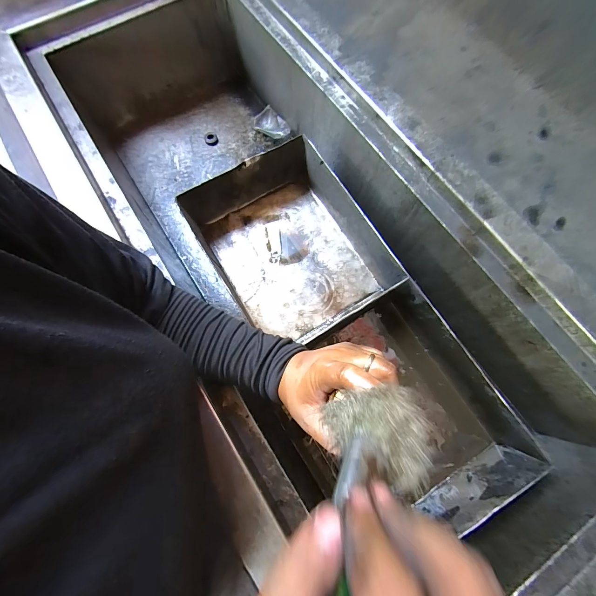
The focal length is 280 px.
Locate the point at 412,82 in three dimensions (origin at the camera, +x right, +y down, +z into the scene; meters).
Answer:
(0.188, -0.354, 0.459)

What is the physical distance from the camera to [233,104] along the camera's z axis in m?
0.728

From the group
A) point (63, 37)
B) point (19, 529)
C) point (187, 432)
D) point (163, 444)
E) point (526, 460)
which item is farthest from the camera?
point (63, 37)

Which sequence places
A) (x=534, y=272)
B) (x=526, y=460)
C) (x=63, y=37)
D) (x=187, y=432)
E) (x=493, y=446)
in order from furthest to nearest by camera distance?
(x=63, y=37) > (x=493, y=446) > (x=526, y=460) > (x=534, y=272) > (x=187, y=432)

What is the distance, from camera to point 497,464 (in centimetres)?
44.4

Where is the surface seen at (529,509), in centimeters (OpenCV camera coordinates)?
(32.3, 29.4, 38.9)

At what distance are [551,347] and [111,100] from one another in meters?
0.977

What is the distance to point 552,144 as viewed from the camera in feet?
1.364

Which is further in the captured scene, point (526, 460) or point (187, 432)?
point (526, 460)

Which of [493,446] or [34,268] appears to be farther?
[493,446]

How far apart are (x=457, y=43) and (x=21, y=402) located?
0.705 meters

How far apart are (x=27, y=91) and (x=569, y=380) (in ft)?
3.098

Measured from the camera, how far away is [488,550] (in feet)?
1.215

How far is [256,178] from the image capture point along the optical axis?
57.5 cm

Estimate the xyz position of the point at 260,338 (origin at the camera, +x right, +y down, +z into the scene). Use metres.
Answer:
(-0.039, 0.043, 0.297)

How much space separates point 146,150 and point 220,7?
1.160 ft

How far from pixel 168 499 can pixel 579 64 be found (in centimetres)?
69.8

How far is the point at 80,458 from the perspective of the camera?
0.143m

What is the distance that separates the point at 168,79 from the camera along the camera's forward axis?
66.9cm

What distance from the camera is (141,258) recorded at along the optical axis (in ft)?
1.011

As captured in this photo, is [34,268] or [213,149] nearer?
[34,268]

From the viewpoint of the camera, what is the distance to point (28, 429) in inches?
5.18

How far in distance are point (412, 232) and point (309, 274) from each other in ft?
0.691
